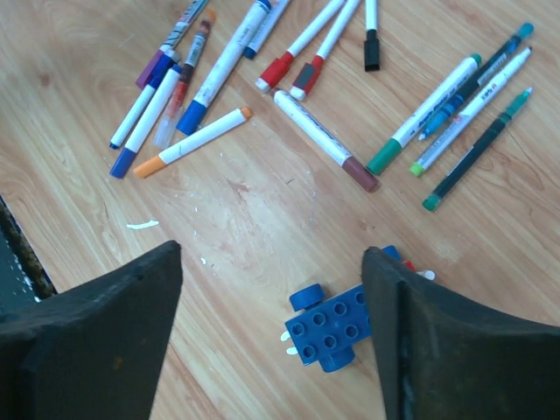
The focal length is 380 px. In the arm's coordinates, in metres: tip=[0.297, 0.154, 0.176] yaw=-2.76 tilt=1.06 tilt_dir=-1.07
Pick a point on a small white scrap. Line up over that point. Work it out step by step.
Small white scrap: pixel (151, 223)
Going straight down, the gripper lands at: (321, 263)
Gap right in the picture ≈ -0.157 m
Gap up in the picture ≈ 0.037 m
Picture right, in the arm's axes = (cos(yaw), sin(yaw)) = (cos(-2.76), sin(-2.76)) = (-0.928, -0.372)
Picture up, in the arm's axes = (-sin(yaw), cos(yaw)) = (0.372, -0.928)
Move = gap right × picture right + gap up × picture up = -0.157 × (-0.928, -0.372) + 0.037 × (0.372, -0.928) = (0.159, 0.024) m
Goal = tip + move = (0.297, 0.154) + (0.159, 0.024) = (0.456, 0.178) m
Length of the move = √(0.159² + 0.024²) = 0.161 m
Already lined up (within 0.02 m)? 0.161 ≥ 0.02, so no
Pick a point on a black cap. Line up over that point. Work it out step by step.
Black cap: pixel (373, 43)
Going straight down, the gripper lands at: (321, 263)
Gap right in the picture ≈ 0.049 m
Gap up in the picture ≈ 0.179 m
Picture right, in the arm's axes = (cos(yaw), sin(yaw)) = (cos(-2.76), sin(-2.76)) = (-0.928, -0.372)
Picture up, in the arm's axes = (-sin(yaw), cos(yaw)) = (0.372, -0.928)
Move = gap right × picture right + gap up × picture up = 0.049 × (-0.928, -0.372) + 0.179 × (0.372, -0.928) = (0.021, -0.184) m
Goal = tip + move = (0.297, 0.154) + (0.021, -0.184) = (0.318, -0.030) m
Length of the move = √(0.021² + (-0.184)²) = 0.185 m
Already lined up (within 0.02 m)? 0.185 ≥ 0.02, so no
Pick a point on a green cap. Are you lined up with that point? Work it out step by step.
Green cap: pixel (391, 149)
Going straight down, the gripper lands at: (321, 263)
Gap right in the picture ≈ 0.059 m
Gap up in the picture ≈ 0.087 m
Picture right, in the arm's axes = (cos(yaw), sin(yaw)) = (cos(-2.76), sin(-2.76)) = (-0.928, -0.372)
Picture up, in the arm's axes = (-sin(yaw), cos(yaw)) = (0.372, -0.928)
Move = gap right × picture right + gap up × picture up = 0.059 × (-0.928, -0.372) + 0.087 × (0.372, -0.928) = (-0.022, -0.103) m
Goal = tip + move = (0.297, 0.154) + (-0.022, -0.103) = (0.275, 0.051) m
Length of the move = √((-0.022)² + (-0.103)²) = 0.105 m
Lined up (within 0.02 m)? 0.105 ≥ 0.02, so no
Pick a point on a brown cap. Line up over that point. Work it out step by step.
Brown cap: pixel (353, 166)
Going straight down, the gripper lands at: (321, 263)
Gap right in the picture ≈ 0.029 m
Gap up in the picture ≈ 0.076 m
Picture right, in the arm's axes = (cos(yaw), sin(yaw)) = (cos(-2.76), sin(-2.76)) = (-0.928, -0.372)
Picture up, in the arm's axes = (-sin(yaw), cos(yaw)) = (0.372, -0.928)
Move = gap right × picture right + gap up × picture up = 0.029 × (-0.928, -0.372) + 0.076 × (0.372, -0.928) = (0.001, -0.081) m
Goal = tip + move = (0.297, 0.154) + (0.001, -0.081) = (0.298, 0.073) m
Length of the move = √(0.001² + (-0.081)²) = 0.081 m
Already lined up (within 0.02 m)? 0.081 ≥ 0.02, so no
